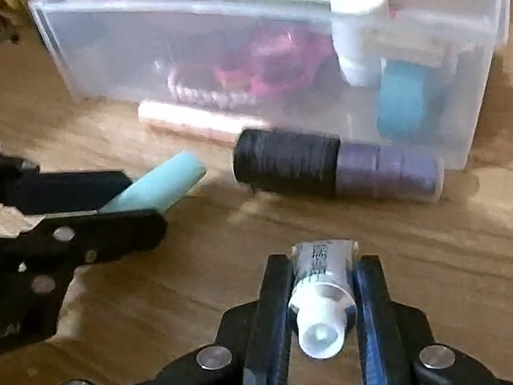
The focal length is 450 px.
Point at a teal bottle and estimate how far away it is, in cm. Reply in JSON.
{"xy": [169, 178], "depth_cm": 18.5}
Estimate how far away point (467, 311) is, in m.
0.154
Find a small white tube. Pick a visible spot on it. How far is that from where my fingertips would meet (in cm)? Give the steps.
Where the fingertips would meet: pixel (322, 285), depth: about 12.9 cm
Small white tube: pixel (319, 295), depth: about 9.9 cm
Ahead = object depth - fingertip depth = 9.9 - 12.9 = -3.0 cm
Right of the fingertips: about -0.1 cm
Down from the fingertips: about -0.6 cm
Distance = sqrt(ahead^2 + right^2 + down^2) = sqrt((-3.0)^2 + (-0.1)^2 + (-0.6)^2) = 3.1 cm
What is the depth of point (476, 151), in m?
0.209
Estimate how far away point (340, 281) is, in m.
0.105
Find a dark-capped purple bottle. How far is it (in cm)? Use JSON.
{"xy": [333, 161], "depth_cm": 18.4}
